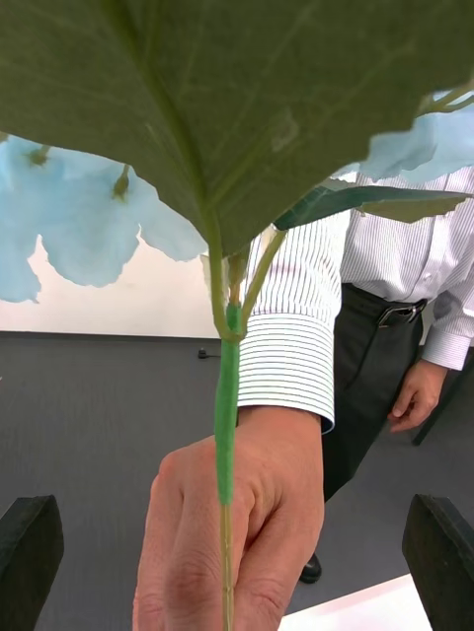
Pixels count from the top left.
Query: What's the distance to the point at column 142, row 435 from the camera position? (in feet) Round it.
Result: 5ft.
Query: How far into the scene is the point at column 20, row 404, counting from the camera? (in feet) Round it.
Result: 5ft.
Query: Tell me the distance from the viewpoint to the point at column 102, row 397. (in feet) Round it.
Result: 5ft.
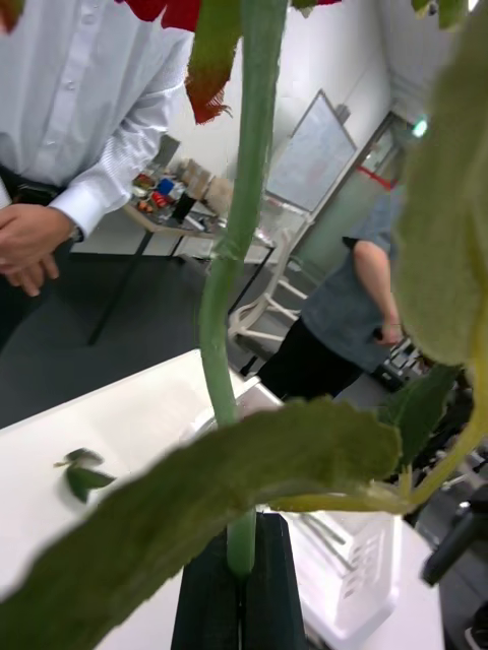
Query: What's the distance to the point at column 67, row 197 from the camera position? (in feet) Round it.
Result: 2ft.
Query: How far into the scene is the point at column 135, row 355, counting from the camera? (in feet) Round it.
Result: 7ft.
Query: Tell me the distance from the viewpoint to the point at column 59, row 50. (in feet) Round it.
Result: 2ft.
